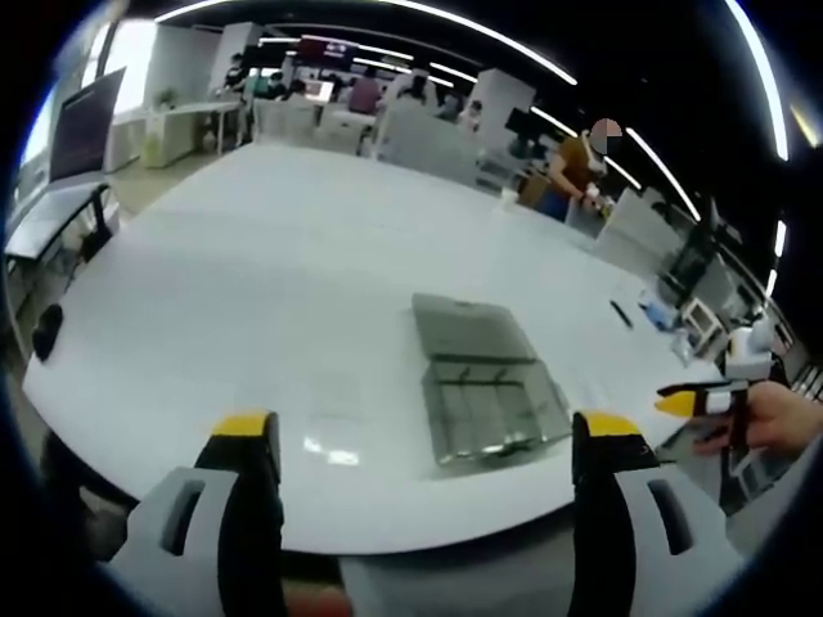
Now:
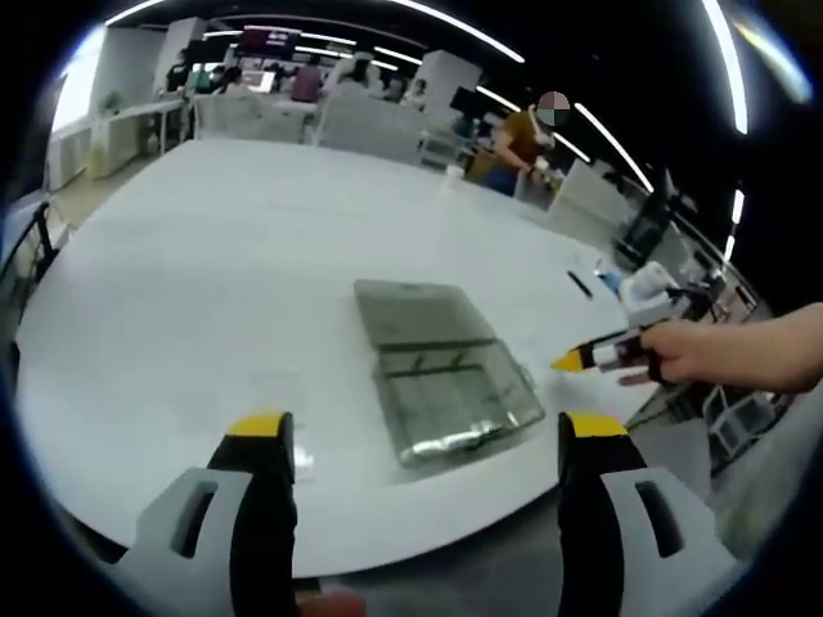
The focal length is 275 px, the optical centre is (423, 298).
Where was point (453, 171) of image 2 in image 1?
[508, 195]
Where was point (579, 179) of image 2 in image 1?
[628, 208]
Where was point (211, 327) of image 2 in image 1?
[274, 321]
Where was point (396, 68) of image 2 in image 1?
[452, 85]
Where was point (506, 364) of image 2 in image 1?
[543, 383]
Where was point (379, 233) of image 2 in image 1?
[436, 251]
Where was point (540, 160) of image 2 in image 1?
[592, 187]
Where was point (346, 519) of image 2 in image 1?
[380, 506]
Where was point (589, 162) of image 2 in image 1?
[640, 189]
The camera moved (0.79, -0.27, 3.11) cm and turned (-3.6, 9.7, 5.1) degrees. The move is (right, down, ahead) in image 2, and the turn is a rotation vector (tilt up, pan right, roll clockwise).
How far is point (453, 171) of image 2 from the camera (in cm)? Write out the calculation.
In image 1: (508, 195)
Lens distortion: too large to triangulate
Depth ≈ 103.1 cm
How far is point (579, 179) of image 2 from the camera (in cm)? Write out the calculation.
In image 1: (628, 208)
Lens distortion: too large to triangulate
Depth ≈ 102.7 cm
